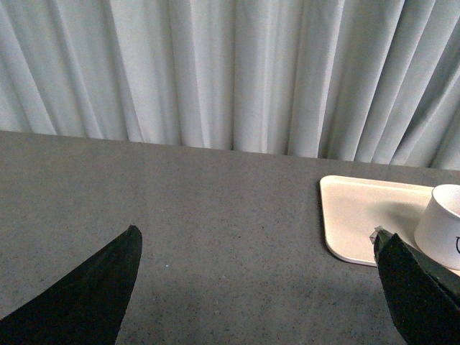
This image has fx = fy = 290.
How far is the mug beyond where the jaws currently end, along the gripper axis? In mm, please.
about 208 mm
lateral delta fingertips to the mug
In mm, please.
264 mm right
